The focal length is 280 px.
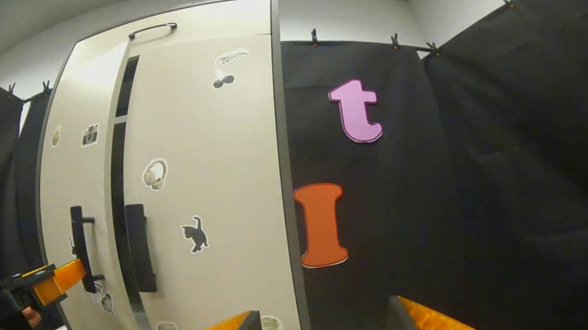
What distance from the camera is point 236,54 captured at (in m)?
0.47

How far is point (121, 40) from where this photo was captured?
47.7 cm

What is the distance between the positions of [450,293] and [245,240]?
89.6 centimetres

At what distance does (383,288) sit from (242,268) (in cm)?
65.8

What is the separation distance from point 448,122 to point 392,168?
0.36 meters

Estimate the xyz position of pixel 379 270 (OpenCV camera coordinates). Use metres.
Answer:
(0.290, 0.410, 0.831)

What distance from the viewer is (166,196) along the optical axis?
0.40m

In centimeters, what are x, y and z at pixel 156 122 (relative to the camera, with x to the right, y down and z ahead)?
(-24.3, -9.1, 43.0)

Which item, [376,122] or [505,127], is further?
[376,122]

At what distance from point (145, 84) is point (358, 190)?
72.7cm

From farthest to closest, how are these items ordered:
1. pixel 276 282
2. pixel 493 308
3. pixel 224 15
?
pixel 493 308 → pixel 224 15 → pixel 276 282

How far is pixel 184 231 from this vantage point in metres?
0.39

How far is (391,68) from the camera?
1049mm

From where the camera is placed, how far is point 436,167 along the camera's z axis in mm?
931

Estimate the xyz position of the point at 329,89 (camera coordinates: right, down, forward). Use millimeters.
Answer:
(130, -325, 986)

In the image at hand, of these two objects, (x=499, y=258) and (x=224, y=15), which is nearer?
(x=224, y=15)

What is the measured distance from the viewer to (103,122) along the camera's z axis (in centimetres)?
43.1

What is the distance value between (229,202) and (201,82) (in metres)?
0.25

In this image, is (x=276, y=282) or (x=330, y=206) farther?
(x=330, y=206)

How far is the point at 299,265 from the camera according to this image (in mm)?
398

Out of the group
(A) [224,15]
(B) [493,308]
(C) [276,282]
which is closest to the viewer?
(C) [276,282]

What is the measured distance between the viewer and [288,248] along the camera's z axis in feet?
1.32

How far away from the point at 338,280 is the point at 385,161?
498 millimetres
